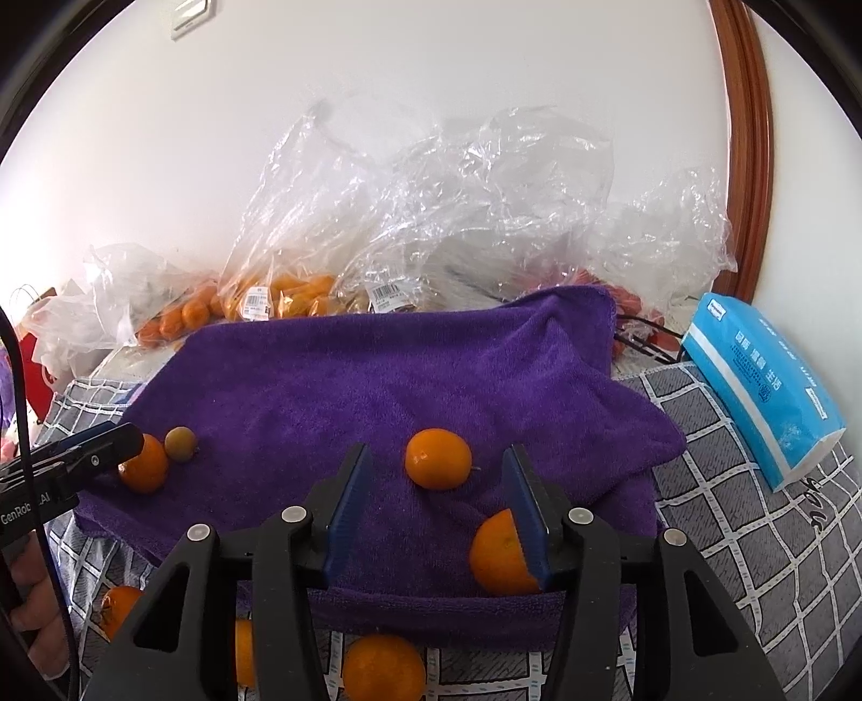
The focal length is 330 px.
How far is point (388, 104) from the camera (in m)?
0.290
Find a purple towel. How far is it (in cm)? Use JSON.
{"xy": [276, 400], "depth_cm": 22.7}
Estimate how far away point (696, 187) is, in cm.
23.8
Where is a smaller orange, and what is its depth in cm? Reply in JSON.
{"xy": [438, 458], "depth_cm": 15.4}
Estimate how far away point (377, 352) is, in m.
0.260
